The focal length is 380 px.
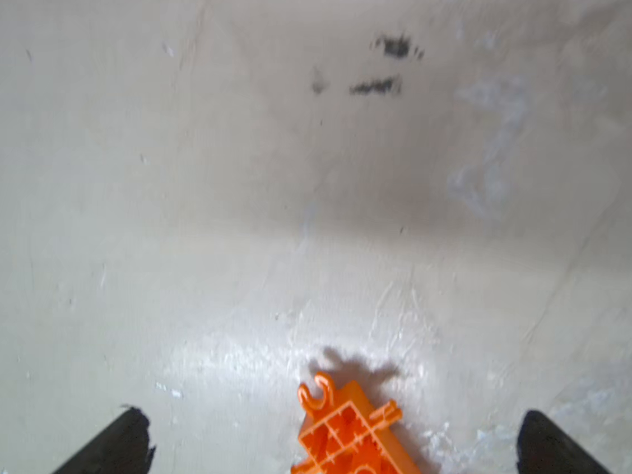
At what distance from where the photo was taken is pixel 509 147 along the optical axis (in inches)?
6.50

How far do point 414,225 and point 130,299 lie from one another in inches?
6.07

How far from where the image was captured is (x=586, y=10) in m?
0.153

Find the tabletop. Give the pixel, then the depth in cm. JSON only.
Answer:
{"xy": [267, 356], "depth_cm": 19.9}

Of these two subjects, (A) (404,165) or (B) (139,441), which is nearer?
(B) (139,441)

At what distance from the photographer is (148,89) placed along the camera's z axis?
19.4 cm

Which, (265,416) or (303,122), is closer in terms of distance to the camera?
(303,122)

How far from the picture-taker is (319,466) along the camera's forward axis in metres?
0.175

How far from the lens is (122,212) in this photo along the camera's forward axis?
0.672 ft

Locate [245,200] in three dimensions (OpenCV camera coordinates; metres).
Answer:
(-0.035, -0.017, 0.191)

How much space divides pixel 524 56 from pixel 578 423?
6.29 inches

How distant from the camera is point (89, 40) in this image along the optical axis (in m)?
0.197

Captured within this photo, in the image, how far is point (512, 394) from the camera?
0.177 meters

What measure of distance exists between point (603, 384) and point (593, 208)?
7.6 cm

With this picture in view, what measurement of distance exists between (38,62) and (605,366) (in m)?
0.314

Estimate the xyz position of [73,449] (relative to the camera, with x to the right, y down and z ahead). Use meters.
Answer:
(-0.140, 0.115, 0.229)

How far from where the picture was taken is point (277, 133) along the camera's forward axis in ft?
0.603
